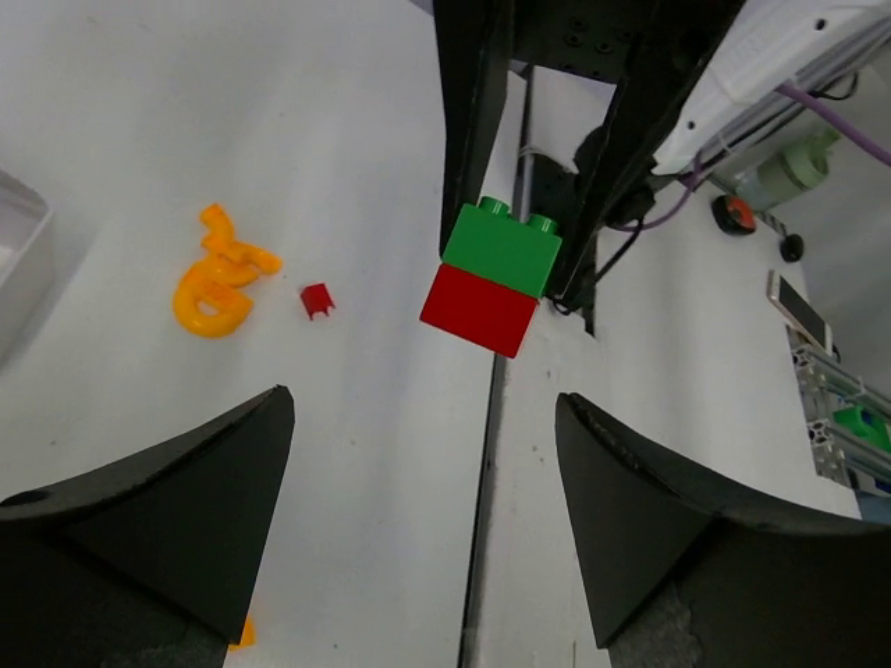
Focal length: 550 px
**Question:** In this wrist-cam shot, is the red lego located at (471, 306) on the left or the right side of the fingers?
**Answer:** Right.

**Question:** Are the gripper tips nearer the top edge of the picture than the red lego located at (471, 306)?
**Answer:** No.

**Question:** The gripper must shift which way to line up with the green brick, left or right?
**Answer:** Right.

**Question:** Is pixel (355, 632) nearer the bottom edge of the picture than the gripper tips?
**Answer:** Yes.

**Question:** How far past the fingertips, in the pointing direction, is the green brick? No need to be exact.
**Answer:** 41 millimetres.

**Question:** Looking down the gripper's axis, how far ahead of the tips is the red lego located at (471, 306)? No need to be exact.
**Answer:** 29 millimetres.

